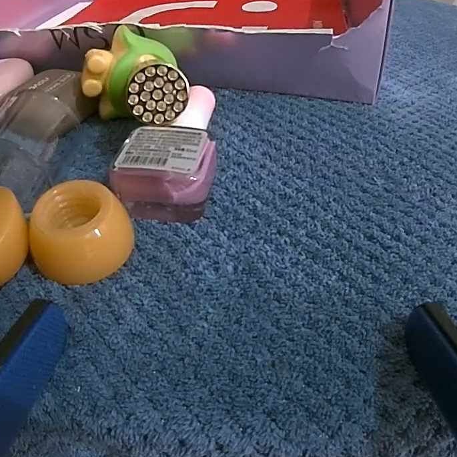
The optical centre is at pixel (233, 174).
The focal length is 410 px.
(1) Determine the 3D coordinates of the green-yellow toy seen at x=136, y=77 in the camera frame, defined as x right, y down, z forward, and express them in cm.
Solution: (-4.2, -4.7, 16.4)
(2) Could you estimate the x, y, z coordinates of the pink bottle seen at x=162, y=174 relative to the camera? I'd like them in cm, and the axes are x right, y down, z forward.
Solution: (-2.5, -0.5, 13.7)
